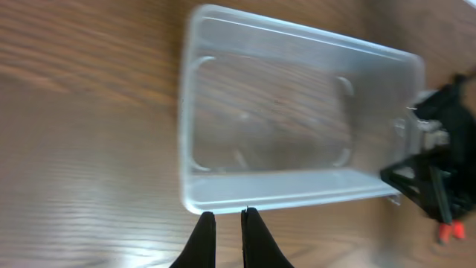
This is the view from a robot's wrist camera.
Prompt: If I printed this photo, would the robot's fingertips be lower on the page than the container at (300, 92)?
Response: Yes.

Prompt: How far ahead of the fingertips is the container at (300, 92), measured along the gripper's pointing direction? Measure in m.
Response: The container at (300, 92): 0.287m.

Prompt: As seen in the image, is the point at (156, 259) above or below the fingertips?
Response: In the image, the point at (156, 259) is below the fingertips.

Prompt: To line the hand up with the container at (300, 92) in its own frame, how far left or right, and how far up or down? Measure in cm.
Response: Move 9.1cm to the right and 3.2cm down.

